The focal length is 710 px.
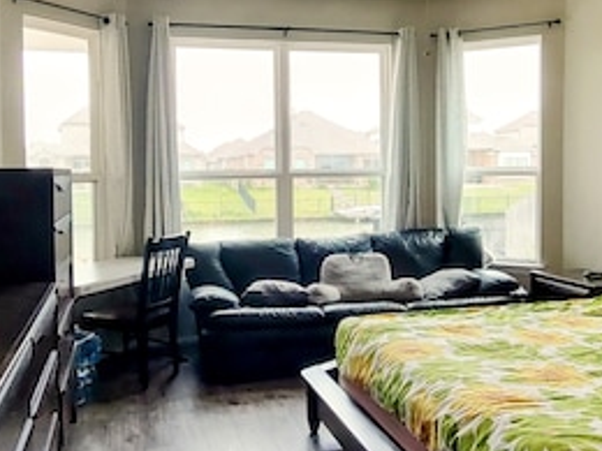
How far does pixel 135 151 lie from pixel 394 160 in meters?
1.99

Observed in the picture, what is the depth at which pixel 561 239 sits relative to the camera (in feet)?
18.0

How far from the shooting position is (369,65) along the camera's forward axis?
5.76 metres

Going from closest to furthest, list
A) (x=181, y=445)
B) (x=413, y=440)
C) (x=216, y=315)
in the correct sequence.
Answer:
(x=413, y=440)
(x=181, y=445)
(x=216, y=315)

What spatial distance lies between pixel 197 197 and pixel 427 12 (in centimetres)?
234

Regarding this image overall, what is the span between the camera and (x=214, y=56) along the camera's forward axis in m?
5.41

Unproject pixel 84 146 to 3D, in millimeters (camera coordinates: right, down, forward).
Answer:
(-1510, -551, 4947)

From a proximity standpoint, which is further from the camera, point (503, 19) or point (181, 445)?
point (503, 19)

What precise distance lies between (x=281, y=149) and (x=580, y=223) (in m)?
2.30

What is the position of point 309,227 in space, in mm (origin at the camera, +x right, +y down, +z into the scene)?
(63, 14, 5745)

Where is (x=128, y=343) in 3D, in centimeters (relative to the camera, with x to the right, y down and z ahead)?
(-116, 79, 483)

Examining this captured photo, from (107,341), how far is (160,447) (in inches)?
70.9

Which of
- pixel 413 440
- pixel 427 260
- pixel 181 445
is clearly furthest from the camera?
pixel 427 260

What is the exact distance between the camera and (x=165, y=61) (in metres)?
5.12

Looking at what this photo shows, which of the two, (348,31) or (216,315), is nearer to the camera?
(216,315)

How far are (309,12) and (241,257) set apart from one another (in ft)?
6.51

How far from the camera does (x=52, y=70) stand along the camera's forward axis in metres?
4.80

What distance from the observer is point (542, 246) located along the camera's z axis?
553cm

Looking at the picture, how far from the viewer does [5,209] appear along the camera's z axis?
272 cm

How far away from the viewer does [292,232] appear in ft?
18.7

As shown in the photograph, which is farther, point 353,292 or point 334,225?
point 334,225

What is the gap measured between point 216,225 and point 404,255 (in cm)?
145

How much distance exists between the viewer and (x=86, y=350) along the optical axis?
4.10m
